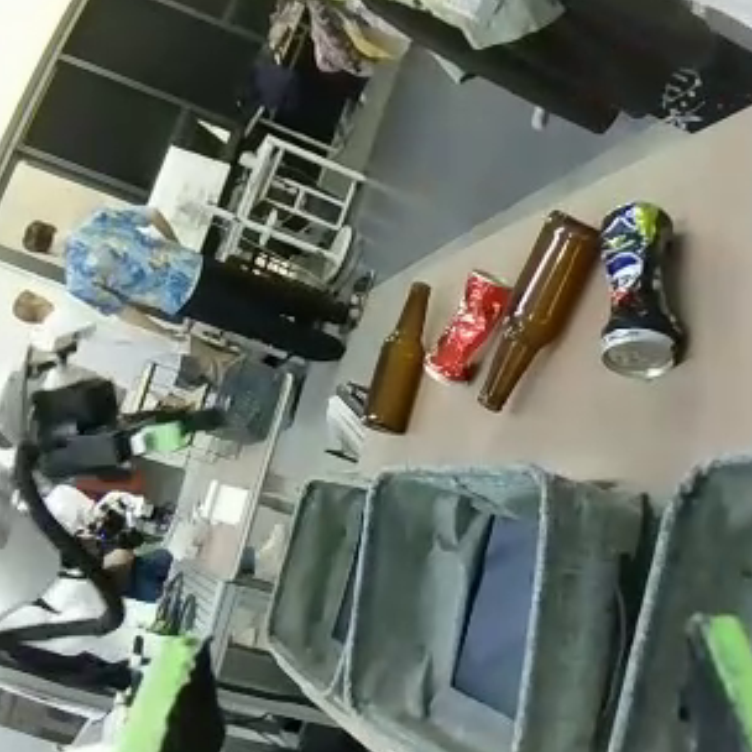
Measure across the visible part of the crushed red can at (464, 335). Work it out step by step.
Actual size ≈ 12.2 cm
Endpoints: (442, 378), (494, 277)
Size in pixels = sqrt((494 - 442)^2 + (378 - 277)^2) = 114 px
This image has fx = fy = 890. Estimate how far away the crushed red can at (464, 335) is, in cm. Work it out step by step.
Distance from the camera = focal length * actual size / size in pixels = 890 * 12.2 / 114 = 95.2 cm
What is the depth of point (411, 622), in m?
0.79
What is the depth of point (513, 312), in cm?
81.3
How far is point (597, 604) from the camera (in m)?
0.53
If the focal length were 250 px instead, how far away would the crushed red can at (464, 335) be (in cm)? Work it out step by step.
Distance from the camera = focal length * actual size / size in pixels = 250 * 12.2 / 114 = 26.8 cm
